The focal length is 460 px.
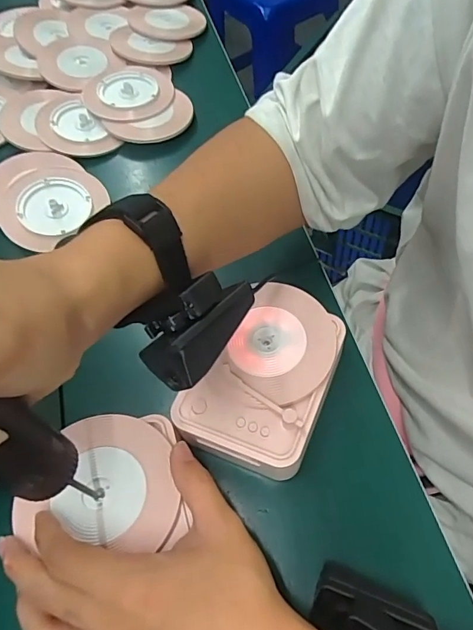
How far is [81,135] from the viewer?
0.529 meters

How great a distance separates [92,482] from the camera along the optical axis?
0.987ft

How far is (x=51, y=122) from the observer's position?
21.10 inches

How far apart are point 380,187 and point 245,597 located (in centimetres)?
28.4

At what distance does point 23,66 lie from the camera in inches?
23.07

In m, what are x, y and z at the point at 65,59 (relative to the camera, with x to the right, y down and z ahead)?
(-0.200, -0.303, 0.587)

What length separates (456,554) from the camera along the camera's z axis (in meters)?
0.423

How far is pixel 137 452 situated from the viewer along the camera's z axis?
1.015 ft

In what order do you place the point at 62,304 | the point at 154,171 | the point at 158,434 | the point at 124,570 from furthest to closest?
the point at 154,171 → the point at 158,434 → the point at 124,570 → the point at 62,304

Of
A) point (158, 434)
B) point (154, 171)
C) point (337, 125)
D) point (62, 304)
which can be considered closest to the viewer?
point (62, 304)

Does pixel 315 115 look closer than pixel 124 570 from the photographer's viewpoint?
No

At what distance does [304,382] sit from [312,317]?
56 millimetres

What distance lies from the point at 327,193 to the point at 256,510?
0.773 feet

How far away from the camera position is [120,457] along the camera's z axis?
308mm

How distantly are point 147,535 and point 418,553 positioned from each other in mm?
196

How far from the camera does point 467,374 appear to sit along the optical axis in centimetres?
32.8

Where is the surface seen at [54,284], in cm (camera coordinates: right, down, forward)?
(-7.0, -1.1, 18.7)

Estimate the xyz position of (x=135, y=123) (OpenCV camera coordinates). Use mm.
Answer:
(-107, -209, 530)

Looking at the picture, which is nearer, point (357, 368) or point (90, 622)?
point (90, 622)

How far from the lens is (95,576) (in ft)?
0.782

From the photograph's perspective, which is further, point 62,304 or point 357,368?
point 357,368

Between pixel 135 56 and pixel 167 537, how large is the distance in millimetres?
547

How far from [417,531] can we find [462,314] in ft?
0.558
